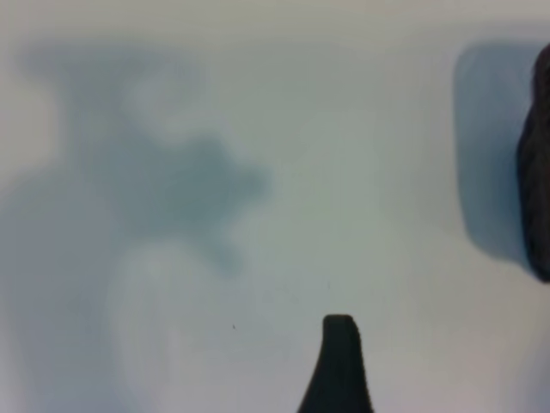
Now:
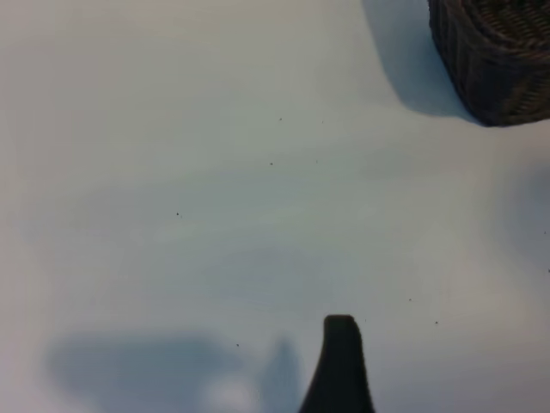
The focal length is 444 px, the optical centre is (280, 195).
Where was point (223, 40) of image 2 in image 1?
[290, 99]
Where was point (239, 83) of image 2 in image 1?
[299, 170]
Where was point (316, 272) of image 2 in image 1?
out of view
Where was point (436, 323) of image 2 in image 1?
out of view
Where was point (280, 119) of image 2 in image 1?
[336, 231]
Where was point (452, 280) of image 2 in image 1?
out of view
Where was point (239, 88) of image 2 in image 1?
[298, 177]
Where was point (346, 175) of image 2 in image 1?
[391, 323]
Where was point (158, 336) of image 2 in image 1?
out of view
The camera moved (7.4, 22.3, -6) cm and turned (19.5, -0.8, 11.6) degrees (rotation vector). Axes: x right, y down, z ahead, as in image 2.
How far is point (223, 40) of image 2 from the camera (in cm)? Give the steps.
In image 1: (290, 99)
Lens distortion: small
Corrected for the turn = (290, 99) rotated by (-19.5, 0.8, -11.6) degrees = (292, 250)
Shift in y = 250 − 40 = 210 px
Pixels from centre = 250 − 195 = 55 px
Depth = (focal length × move down − pixels from centre × move ahead) / shift = (444 × 22.3 − 55 × (-6)) / 210 = (9901.2 − (-330)) / 210 = 10231.2 / 210 = 48.7 cm
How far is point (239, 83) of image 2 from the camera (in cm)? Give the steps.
In image 1: (299, 170)
Lens distortion: small
Corrected for the turn = (299, 170) rotated by (-19.5, 0.8, -11.6) degrees = (316, 319)
Shift in y = 319 − 83 = 236 px
Pixels from centre = 319 − 195 = 124 px
Depth = (focal length × move down − pixels from centre × move ahead) / shift = (444 × 22.3 − 124 × (-6)) / 236 = (9901.2 − (-744)) / 236 = 10645.2 / 236 = 45.1 cm
